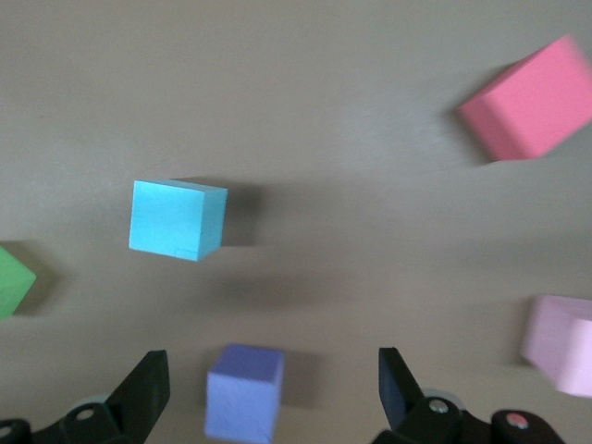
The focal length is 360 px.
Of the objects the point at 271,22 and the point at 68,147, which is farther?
the point at 68,147

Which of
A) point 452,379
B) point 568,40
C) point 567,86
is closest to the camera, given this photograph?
point 567,86

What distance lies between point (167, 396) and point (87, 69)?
0.335 metres

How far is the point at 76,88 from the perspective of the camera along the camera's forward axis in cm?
35.0

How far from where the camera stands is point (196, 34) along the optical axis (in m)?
0.329

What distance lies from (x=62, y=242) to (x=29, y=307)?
89 millimetres

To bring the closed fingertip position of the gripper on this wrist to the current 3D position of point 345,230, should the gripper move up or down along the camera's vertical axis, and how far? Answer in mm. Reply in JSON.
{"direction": "up", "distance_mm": 53}

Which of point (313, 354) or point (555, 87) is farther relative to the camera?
point (313, 354)

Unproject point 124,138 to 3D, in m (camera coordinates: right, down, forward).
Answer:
(-0.172, -0.084, 0.352)

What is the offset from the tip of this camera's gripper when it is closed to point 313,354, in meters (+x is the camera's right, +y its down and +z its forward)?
(0.026, 0.074, 0.199)

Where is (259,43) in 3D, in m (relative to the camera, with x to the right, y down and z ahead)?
(-0.035, -0.164, 0.324)

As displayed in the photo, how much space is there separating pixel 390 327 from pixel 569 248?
0.578ft

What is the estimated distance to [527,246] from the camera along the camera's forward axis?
32.4 centimetres

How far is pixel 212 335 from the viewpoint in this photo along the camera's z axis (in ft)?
1.222

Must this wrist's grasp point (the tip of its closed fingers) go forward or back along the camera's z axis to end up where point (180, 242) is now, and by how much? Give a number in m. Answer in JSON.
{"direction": "forward", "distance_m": 0.136}

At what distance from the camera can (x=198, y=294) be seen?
368 millimetres

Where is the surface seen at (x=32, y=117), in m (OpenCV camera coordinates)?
(-0.269, -0.107, 0.360)

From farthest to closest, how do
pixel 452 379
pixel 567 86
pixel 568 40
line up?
pixel 452 379, pixel 568 40, pixel 567 86

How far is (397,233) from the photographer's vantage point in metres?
0.335

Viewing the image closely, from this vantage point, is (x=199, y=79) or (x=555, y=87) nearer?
(x=555, y=87)

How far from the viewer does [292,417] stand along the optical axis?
1.235 feet

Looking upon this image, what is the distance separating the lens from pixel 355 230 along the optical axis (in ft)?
1.113

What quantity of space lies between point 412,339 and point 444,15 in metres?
0.296

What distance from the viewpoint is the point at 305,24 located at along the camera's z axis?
31.7cm

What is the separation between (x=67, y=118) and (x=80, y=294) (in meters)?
0.184

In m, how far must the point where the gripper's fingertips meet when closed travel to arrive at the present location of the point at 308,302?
0.193

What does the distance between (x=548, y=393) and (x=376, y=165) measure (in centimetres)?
27.6
